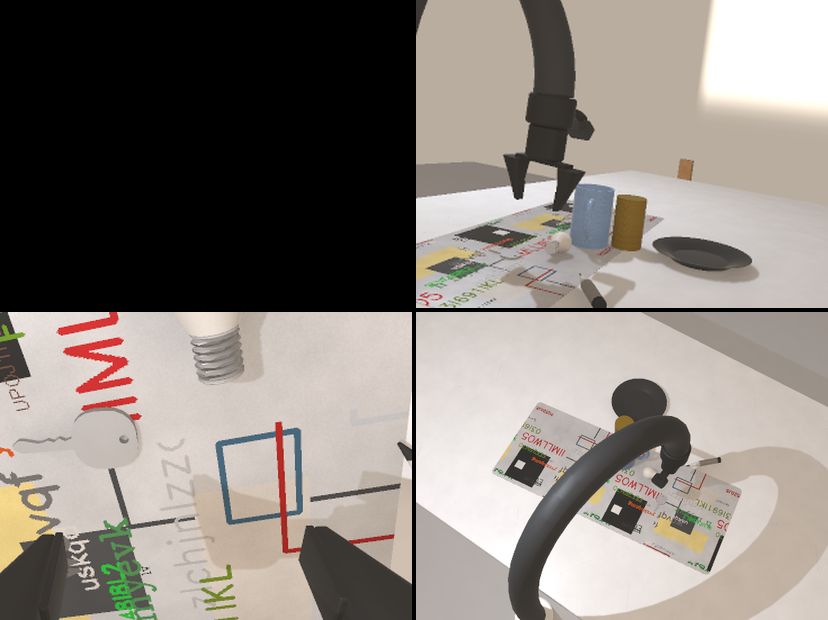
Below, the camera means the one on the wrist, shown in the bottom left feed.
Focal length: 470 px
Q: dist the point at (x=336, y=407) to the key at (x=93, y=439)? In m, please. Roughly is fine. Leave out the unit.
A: 0.10
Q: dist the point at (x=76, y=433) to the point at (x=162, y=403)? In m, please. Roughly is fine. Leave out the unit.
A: 0.04
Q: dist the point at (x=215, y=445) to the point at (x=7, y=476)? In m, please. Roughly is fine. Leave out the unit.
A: 0.09
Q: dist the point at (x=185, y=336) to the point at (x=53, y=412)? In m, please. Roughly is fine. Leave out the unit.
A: 0.06
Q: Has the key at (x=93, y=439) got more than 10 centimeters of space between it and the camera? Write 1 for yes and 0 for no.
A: 1
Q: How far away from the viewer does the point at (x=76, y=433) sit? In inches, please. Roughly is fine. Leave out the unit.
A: 8
